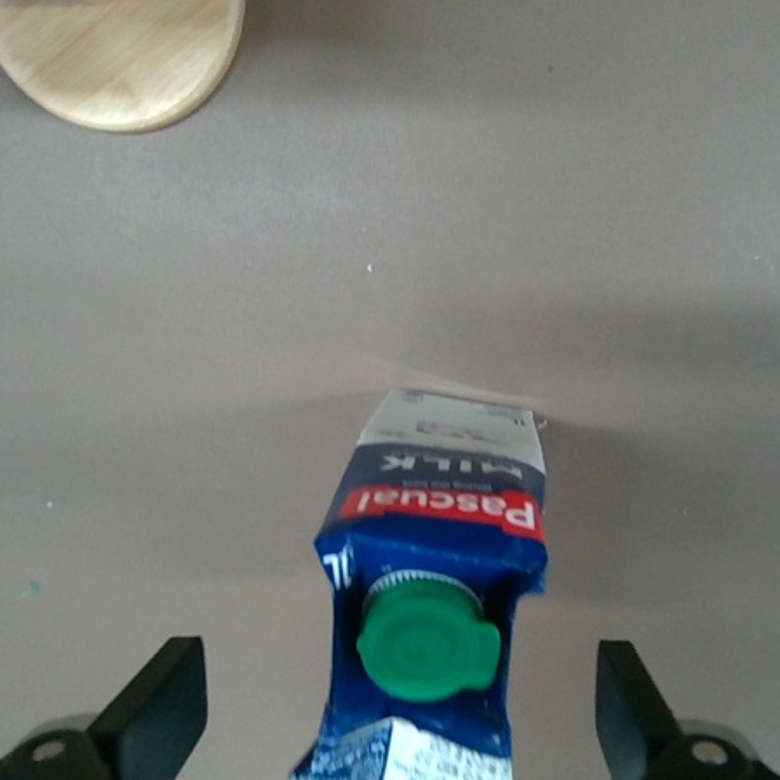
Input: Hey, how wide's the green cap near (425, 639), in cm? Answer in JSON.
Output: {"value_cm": 3.6}
